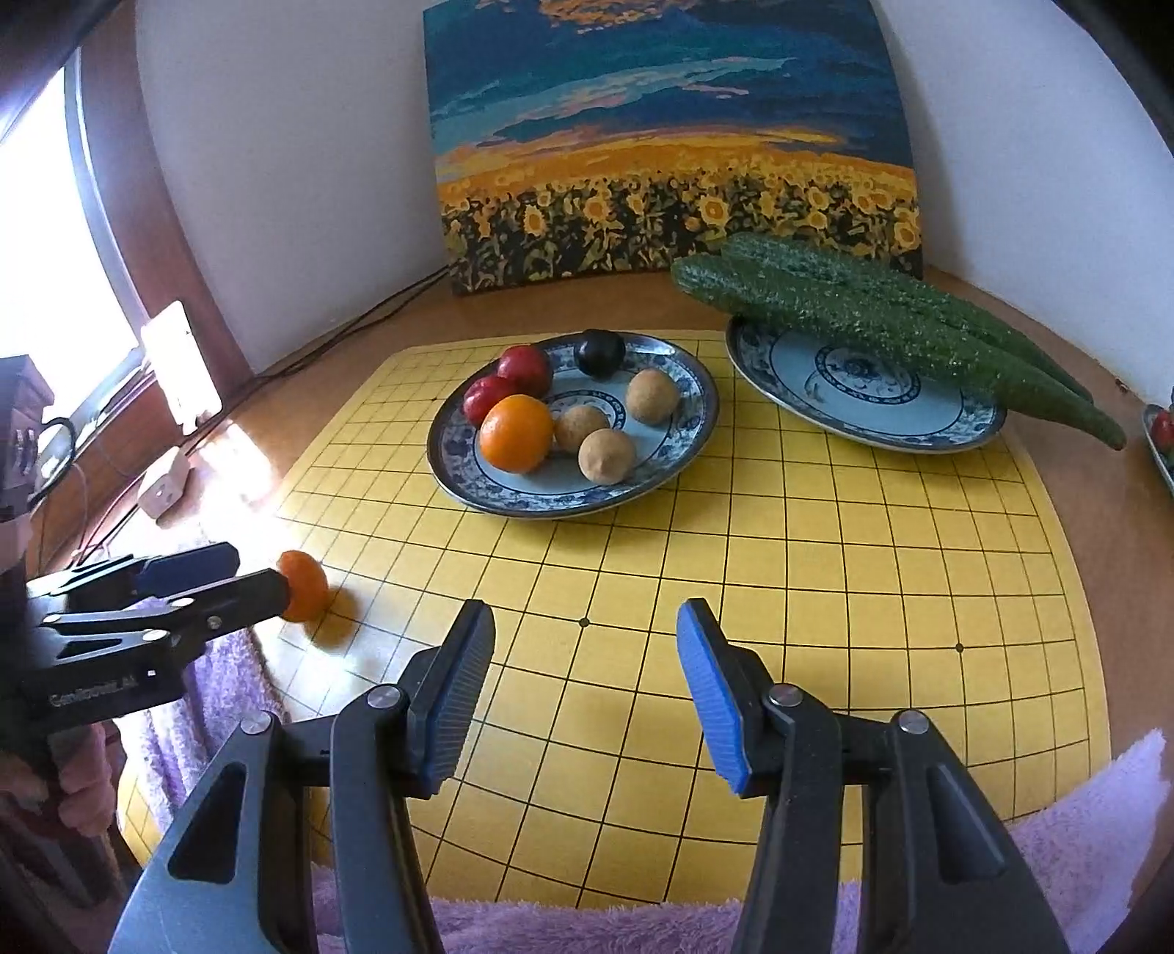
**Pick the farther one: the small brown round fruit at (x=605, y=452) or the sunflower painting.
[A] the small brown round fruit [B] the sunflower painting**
B

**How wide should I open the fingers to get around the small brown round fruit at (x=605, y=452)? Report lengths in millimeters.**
23 millimeters

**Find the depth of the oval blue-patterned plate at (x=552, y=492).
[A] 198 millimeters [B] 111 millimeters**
A

